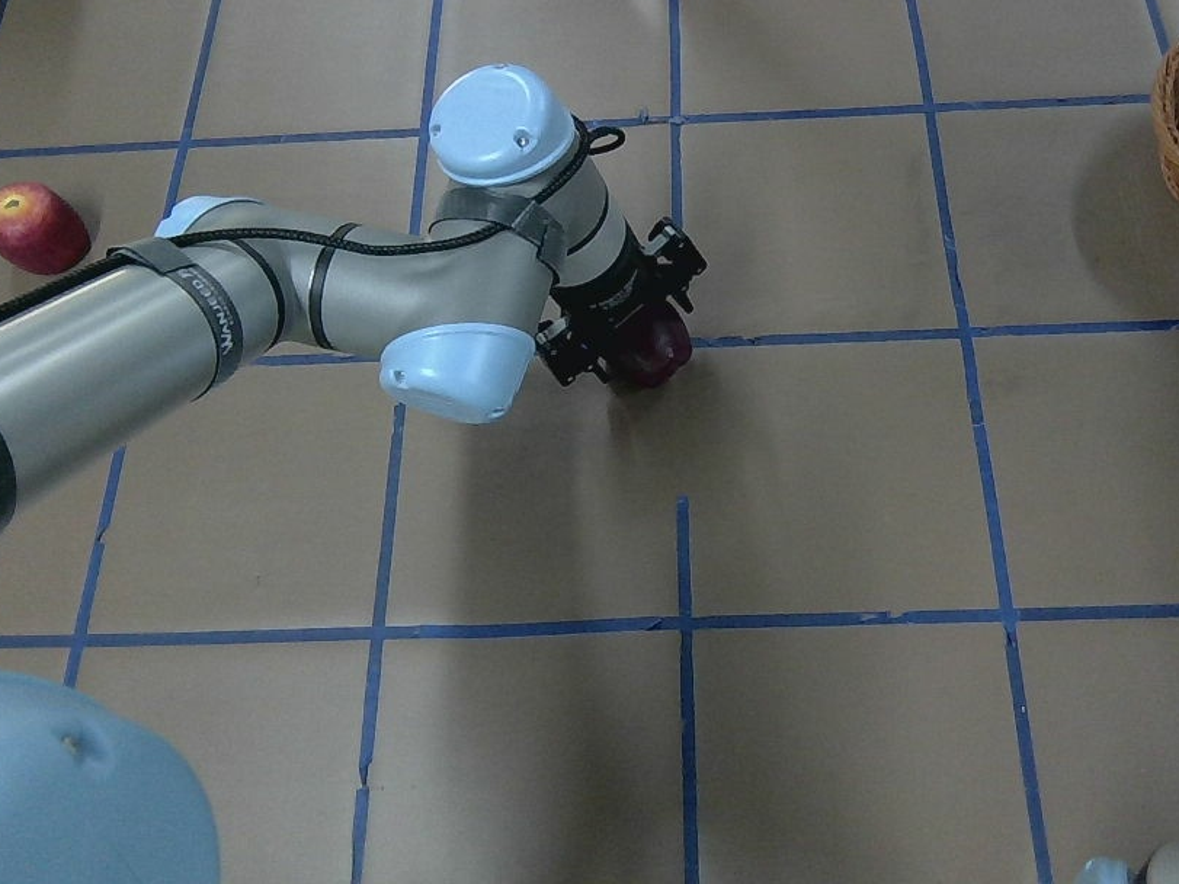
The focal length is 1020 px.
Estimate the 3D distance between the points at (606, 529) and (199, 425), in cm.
36.6
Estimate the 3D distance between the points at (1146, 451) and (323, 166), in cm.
78.3
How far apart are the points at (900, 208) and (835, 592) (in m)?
0.360
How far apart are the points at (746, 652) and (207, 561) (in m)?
0.441
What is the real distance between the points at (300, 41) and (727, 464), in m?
0.631
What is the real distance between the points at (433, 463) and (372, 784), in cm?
25.0
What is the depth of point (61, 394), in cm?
40.7
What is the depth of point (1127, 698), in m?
0.745
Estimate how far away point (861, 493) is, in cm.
82.5
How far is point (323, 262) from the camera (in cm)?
55.9
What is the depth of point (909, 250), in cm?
90.7
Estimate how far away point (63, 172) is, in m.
0.995
